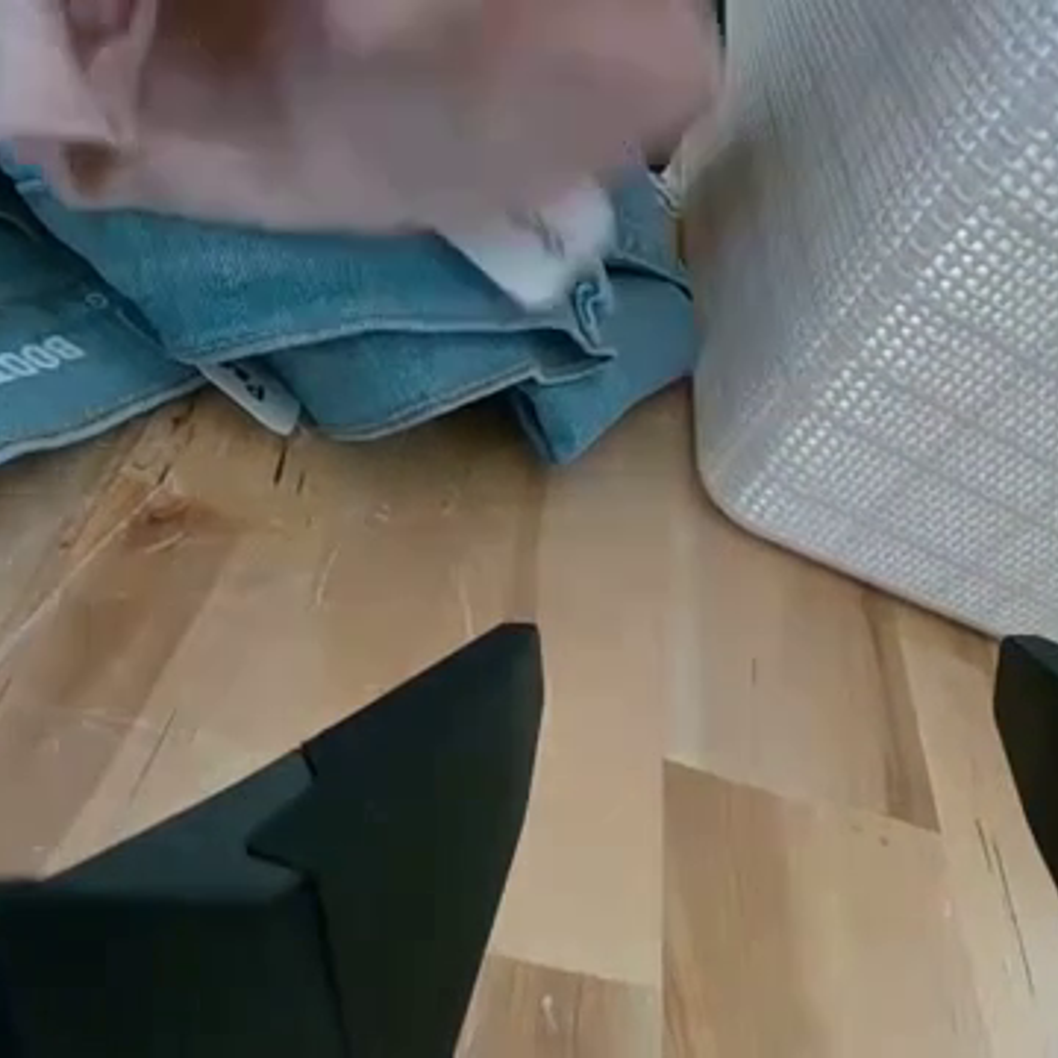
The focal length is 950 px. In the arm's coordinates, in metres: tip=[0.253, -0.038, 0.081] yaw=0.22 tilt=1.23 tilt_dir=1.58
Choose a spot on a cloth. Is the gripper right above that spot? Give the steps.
Cloth: at (295, 116)
Spot straight below the gripper: (436, 984)
Gap right in the image ≈ -0.083 m
Gap up in the image ≈ 0.132 m
Image right, in the arm's axes = (cos(yaw), sin(yaw)) = (cos(0.22), sin(0.22)) = (0.976, 0.218)
Image up, in the arm's axes = (-sin(yaw), cos(yaw)) = (-0.218, 0.976)
Move = gap right × image right + gap up × image up = -0.083 × (0.976, 0.218) + 0.132 × (-0.218, 0.976) = (-0.110, 0.111) m
Target = tip + move = (0.253, -0.038) + (-0.110, 0.111) = (0.143, 0.073) m
Length of the move = √((-0.110)² + 0.111²) = 0.156 m
Lined up (within 0.02 m)? 0.156 ≥ 0.02, so no
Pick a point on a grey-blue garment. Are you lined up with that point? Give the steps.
Grey-blue garment: at (371, 318)
Spot straight below the gripper: (436, 984)
Gap right in the image ≈ -0.054 m
Gap up in the image ≈ 0.125 m
Image right, in the arm's axes = (cos(yaw), sin(yaw)) = (cos(0.22), sin(0.22)) = (0.976, 0.218)
Image up, in the arm's axes = (-sin(yaw), cos(yaw)) = (-0.218, 0.976)
Move = gap right × image right + gap up × image up = -0.054 × (0.976, 0.218) + 0.125 × (-0.218, 0.976) = (-0.080, 0.110) m
Target = tip + move = (0.253, -0.038) + (-0.080, 0.110) = (0.173, 0.072) m
Length of the move = √((-0.080)² + 0.110²) = 0.136 m
Lined up (within 0.02 m)? 0.136 ≥ 0.02, so no
